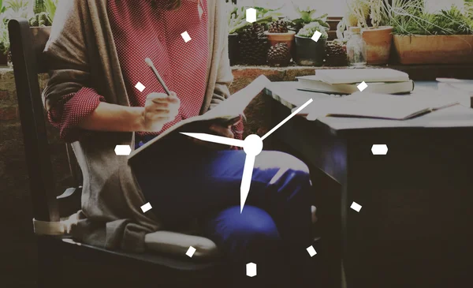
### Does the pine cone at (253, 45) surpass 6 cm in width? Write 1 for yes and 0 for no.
1

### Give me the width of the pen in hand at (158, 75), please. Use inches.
Around 0.3 in

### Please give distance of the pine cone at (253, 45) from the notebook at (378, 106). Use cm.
Around 67.5 cm

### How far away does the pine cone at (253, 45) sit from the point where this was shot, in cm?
Around 239.9 cm

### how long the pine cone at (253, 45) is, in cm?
Around 12.6 cm

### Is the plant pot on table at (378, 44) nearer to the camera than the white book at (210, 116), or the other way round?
The white book

